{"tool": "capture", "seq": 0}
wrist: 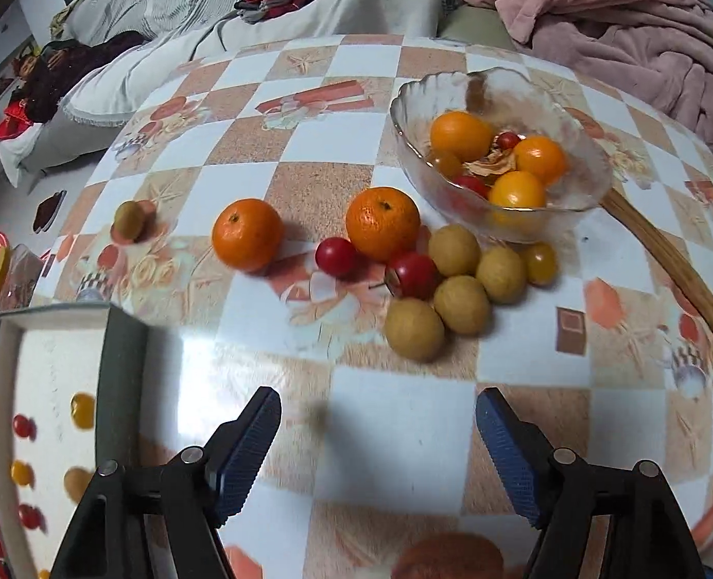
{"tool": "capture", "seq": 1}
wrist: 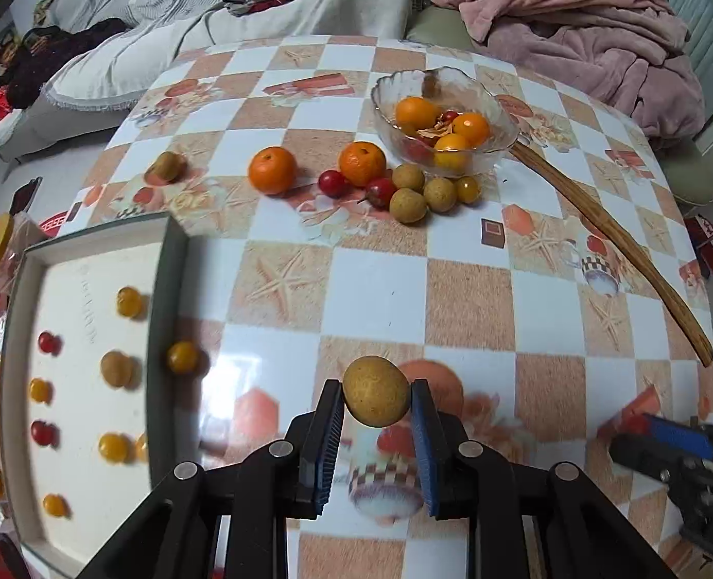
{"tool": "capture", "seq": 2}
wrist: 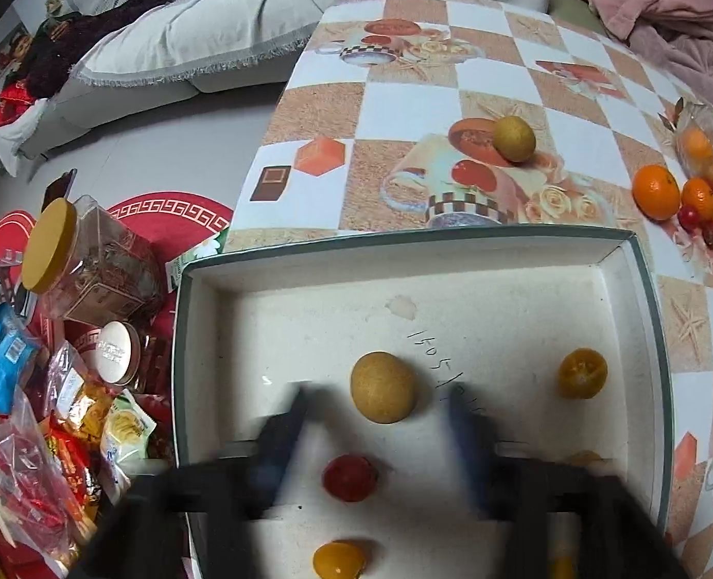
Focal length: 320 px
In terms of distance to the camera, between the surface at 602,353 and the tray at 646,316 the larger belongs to the surface at 602,353.
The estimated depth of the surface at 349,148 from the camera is 17.5 cm.
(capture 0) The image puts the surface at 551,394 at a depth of 12.7 cm.
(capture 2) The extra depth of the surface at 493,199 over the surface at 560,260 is 2.3 cm.
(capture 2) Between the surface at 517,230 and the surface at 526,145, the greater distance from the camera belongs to the surface at 526,145.
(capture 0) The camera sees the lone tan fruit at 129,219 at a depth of 17.8 cm.
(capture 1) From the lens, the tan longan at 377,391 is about 10.5 cm away.
